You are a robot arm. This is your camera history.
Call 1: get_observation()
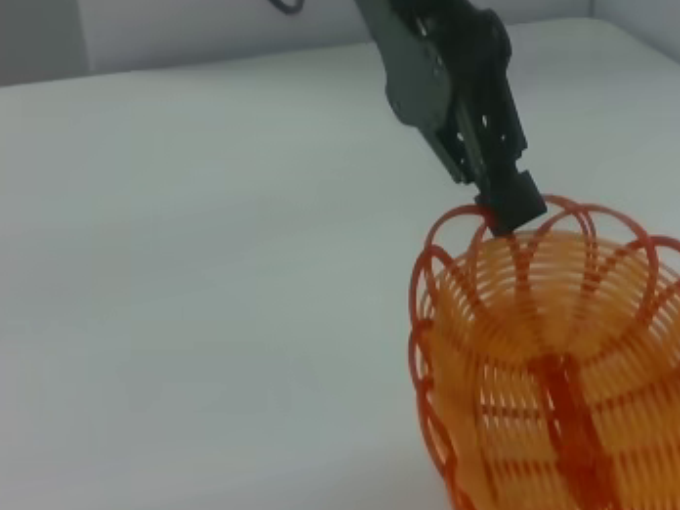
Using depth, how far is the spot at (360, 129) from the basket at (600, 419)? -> Approximately 371 mm.
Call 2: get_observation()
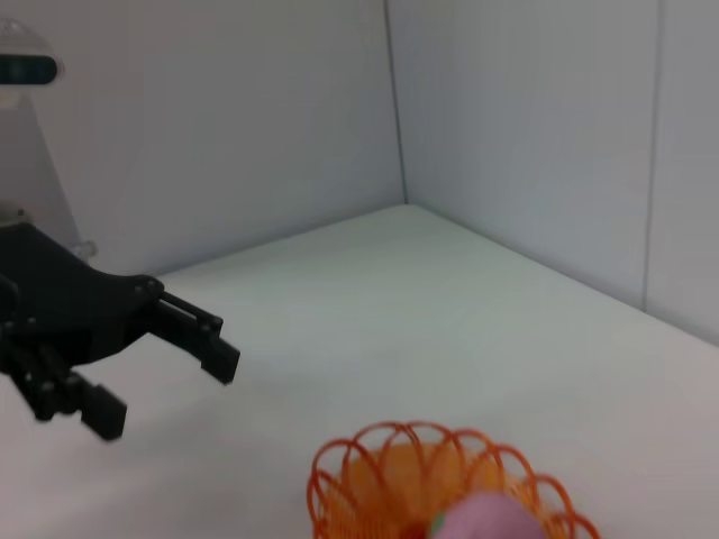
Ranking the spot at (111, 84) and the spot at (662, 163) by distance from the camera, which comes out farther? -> Probably the spot at (111, 84).
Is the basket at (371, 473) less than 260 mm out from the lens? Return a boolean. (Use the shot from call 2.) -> False
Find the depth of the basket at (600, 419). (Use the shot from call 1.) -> Close to 419 mm.
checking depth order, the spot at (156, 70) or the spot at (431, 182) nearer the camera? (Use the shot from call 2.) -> The spot at (156, 70) is in front.
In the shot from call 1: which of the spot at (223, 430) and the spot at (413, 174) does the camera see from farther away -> It's the spot at (413, 174).
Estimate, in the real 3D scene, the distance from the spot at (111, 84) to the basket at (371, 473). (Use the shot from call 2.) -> Roughly 512 mm in a straight line.
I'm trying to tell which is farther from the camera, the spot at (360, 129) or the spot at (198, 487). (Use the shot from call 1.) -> The spot at (360, 129), by depth.
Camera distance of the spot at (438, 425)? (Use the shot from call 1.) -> Close to 397 mm.
